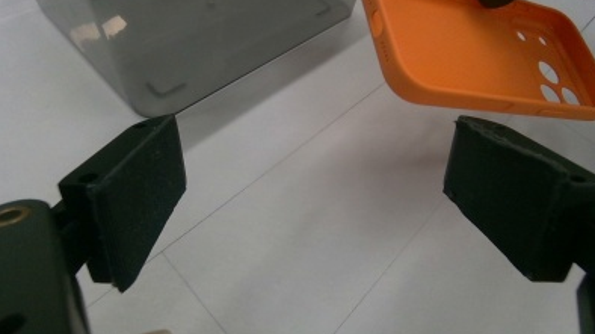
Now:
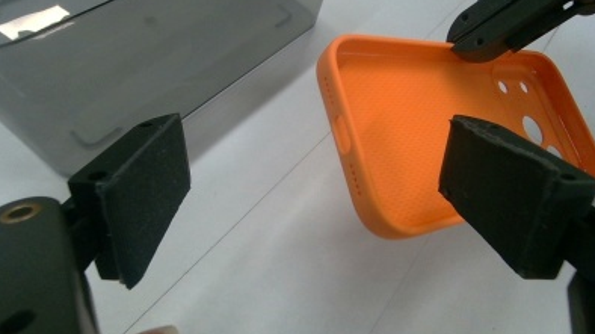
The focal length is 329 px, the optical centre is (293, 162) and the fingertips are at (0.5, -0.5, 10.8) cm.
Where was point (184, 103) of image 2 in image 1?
[242, 64]
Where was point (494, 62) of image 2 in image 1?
[512, 12]
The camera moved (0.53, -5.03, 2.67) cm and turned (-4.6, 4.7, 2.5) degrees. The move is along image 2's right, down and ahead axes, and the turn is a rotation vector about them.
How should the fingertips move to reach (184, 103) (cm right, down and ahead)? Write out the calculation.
Same point in image 1: (242, 64)
Lens distortion: small
Without the rotation = (242, 64) rotated by (4.6, -4.7, -2.5) degrees = (207, 36)
Shift in y = 36 - 103 = -67 px
Pixels from centre = 36 - 162 = -126 px
Depth = (focal length * move down - pixels from centre * move ahead) / shift = (329 * (-5.03) - (-126) * 2.67) / (-67) = (-1654.87 - (-336.42)) / (-67) = -1318.45 / (-67) = 19.7 cm
Right of the camera = (x - centre x) * depth / focal length = (184 - 293) * 19.7 / 329 = -6.5 cm
Down from the camera = (y - centre y) * depth / focal length = (103 - 162) * 19.7 / 329 = -3.5 cm
Offset = (right, down, depth) - fingertips = (-6.5, -3.5, 19.7) - (0.5, -0.5, 10.8) = (-7.0, -3.0, 8.9) cm
Is that point where the fingertips would close? no
